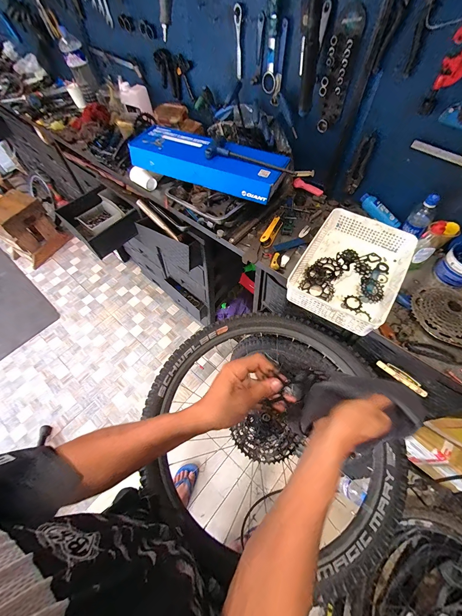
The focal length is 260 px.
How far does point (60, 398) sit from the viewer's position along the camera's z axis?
1.437m

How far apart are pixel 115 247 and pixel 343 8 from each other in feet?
3.625

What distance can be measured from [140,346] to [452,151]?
5.222 ft

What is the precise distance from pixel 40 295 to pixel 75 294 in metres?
0.266

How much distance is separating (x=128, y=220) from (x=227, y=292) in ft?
2.060

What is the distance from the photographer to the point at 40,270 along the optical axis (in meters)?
2.017

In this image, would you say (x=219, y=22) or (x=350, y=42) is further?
(x=219, y=22)

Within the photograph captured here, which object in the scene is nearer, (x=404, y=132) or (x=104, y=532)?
(x=104, y=532)

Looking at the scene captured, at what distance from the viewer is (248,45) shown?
795 millimetres

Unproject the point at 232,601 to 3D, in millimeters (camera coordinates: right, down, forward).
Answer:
(1, 346, 305)

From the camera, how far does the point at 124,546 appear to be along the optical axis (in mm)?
296

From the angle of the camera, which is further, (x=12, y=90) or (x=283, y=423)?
(x=12, y=90)

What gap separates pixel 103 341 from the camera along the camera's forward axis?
1.614 metres

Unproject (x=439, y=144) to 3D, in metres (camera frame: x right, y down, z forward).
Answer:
(0.521, -0.411, 0.647)

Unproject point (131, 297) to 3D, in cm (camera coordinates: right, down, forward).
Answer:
(-68.4, -7.0, 177.4)

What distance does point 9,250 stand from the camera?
6.426 feet

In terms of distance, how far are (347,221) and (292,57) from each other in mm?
496

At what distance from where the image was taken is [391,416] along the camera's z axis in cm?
37.2

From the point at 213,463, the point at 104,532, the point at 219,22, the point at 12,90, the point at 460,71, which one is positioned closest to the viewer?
the point at 104,532

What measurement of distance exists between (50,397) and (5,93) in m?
1.748

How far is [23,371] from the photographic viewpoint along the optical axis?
4.985 ft

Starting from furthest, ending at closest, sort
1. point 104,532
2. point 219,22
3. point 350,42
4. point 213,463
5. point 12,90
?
point 12,90 → point 213,463 → point 219,22 → point 350,42 → point 104,532

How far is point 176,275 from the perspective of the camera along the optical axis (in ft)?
4.694
